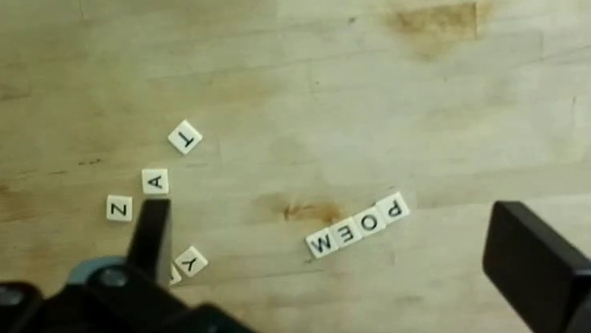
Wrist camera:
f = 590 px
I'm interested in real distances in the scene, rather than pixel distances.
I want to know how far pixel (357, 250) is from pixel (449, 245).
6.4 centimeters.

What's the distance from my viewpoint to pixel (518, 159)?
42.5 centimeters.

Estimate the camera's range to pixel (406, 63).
40.4 centimeters.

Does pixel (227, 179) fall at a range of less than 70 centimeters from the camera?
Yes.

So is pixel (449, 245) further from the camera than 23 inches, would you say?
No.

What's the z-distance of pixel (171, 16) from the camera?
39.1 centimeters.

